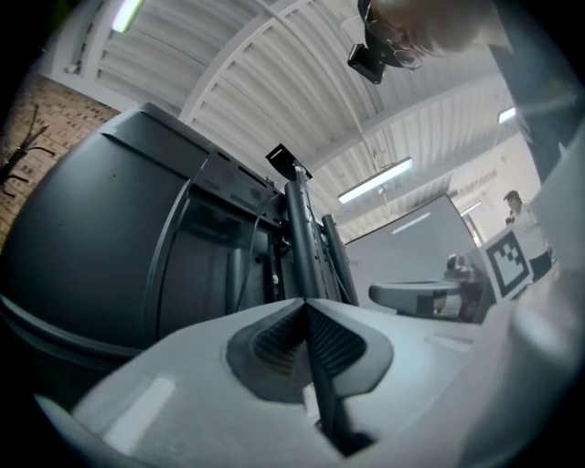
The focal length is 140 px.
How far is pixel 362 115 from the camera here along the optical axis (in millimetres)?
1224

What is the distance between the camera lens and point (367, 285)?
1079 mm

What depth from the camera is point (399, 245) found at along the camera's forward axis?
0.988m

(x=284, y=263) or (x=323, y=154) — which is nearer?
(x=284, y=263)

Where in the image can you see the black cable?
(331,410)

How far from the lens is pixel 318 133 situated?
1421 mm

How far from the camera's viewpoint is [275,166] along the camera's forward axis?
64.6 cm

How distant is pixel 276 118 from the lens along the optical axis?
1215 millimetres

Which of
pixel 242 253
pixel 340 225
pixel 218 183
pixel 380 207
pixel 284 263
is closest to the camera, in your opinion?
pixel 218 183

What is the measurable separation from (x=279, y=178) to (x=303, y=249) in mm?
1867

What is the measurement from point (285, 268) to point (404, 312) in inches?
9.62

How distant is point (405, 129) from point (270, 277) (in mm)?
2322

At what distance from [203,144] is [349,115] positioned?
166.0 cm

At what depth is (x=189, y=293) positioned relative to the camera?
0.528 ft

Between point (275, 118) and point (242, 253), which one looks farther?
point (275, 118)

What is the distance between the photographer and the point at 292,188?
0.349 meters

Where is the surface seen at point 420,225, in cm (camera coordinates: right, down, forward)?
(99.2, -5.8, 89.9)

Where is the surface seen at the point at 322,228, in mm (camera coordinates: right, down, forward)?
(89, -13, 503)
